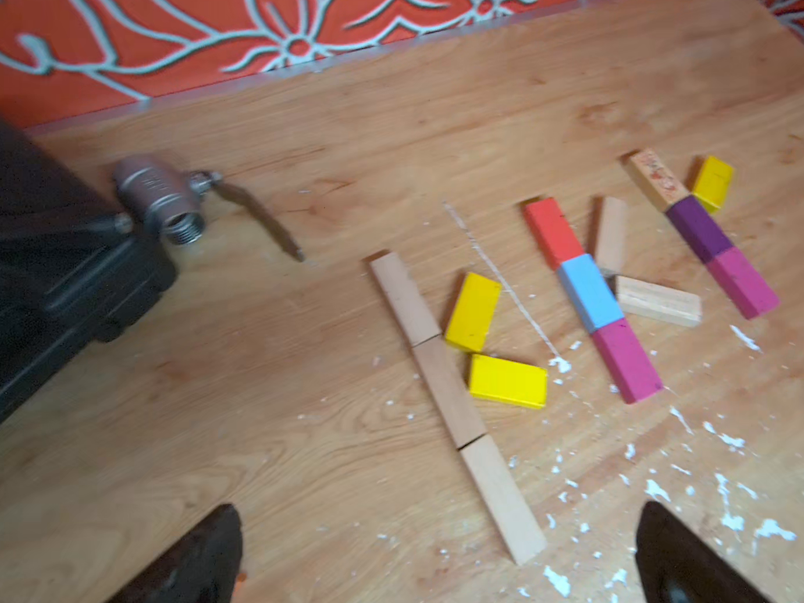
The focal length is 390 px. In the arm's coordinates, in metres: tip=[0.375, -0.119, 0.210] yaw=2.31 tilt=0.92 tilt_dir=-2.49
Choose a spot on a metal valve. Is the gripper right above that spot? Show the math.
Metal valve: at (157, 197)
Where the gripper would land: (409, 508)
Offset right in the image ≈ -0.189 m
Offset up in the image ≈ 0.189 m
Image right, in the arm's axes = (cos(yaw), sin(yaw)) = (cos(2.31), sin(2.31)) = (-0.674, 0.739)
Image up, in the arm's axes = (-sin(yaw), cos(yaw)) = (-0.739, -0.674)
Move = offset right * image right + offset up * image up = -0.189 * (-0.674, 0.739) + 0.189 * (-0.739, -0.674) = (-0.012, -0.267) m
Goal = tip + move = (0.375, -0.119) + (-0.012, -0.267) = (0.363, -0.386) m
Distance to move = sqrt((-0.012)^2 + (-0.267)^2) = 0.267 m
Lined up (within 0.02 m)? 0.267 >= 0.02, so no
